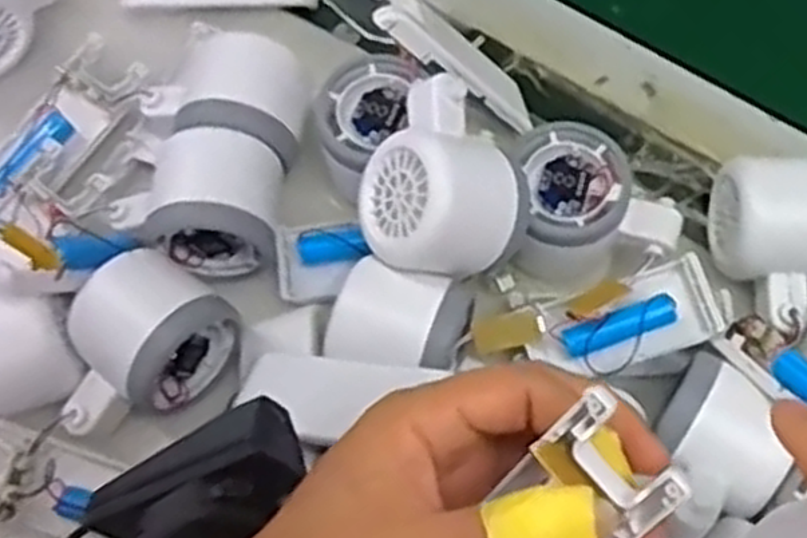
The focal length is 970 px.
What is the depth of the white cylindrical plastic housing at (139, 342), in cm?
42.0
